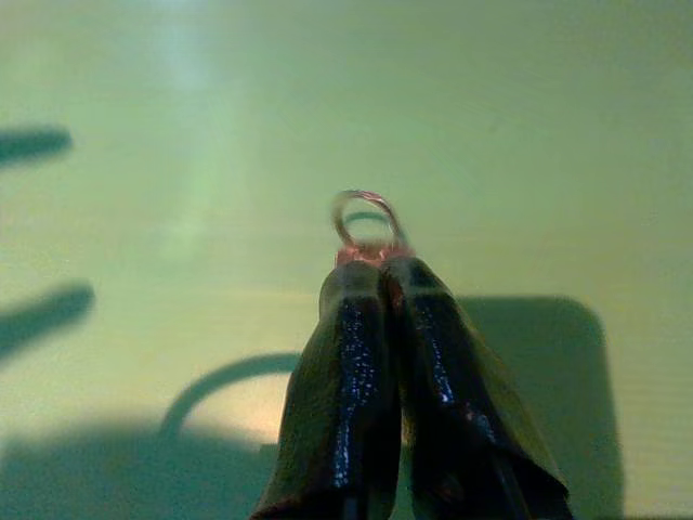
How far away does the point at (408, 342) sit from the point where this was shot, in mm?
70 millimetres

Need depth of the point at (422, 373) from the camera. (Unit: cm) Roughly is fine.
6 centimetres

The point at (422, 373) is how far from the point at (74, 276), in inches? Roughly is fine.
5 inches

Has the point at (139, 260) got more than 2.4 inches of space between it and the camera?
yes

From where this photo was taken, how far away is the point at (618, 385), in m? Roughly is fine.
0.12 metres

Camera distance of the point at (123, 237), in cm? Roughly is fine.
16 centimetres

